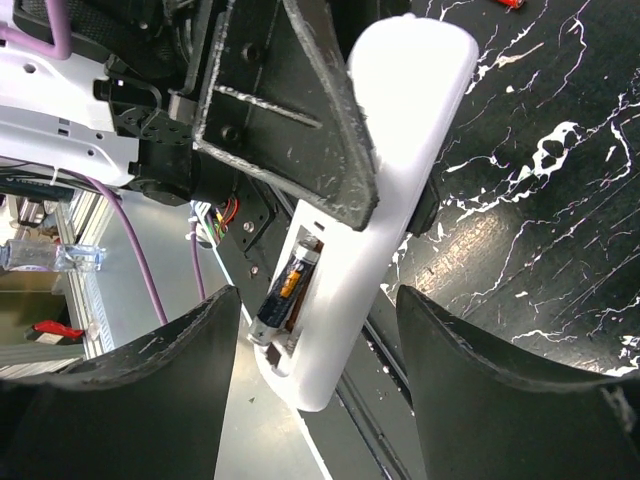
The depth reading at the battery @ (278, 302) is 6 inches.
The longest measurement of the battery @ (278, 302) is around 2 inches.
